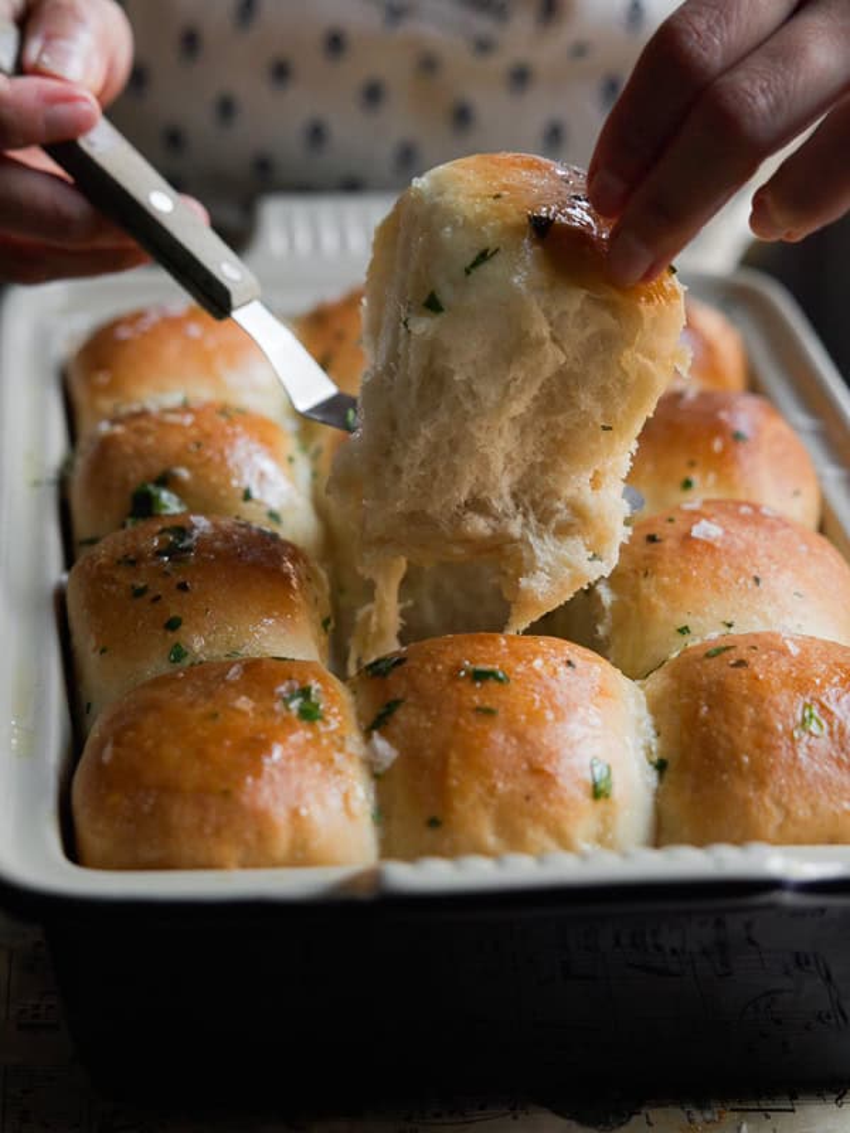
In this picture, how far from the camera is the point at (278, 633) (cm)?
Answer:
Approx. 42.2 cm.
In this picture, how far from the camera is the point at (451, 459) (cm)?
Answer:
Approx. 42.0 cm.
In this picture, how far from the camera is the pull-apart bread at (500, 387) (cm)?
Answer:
Approx. 40.8 cm.
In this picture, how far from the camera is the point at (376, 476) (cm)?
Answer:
Approx. 42.7 cm.
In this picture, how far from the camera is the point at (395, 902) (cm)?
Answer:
Approx. 34.7 cm.
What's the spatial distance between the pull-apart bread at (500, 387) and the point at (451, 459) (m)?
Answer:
Approx. 0.021 m.
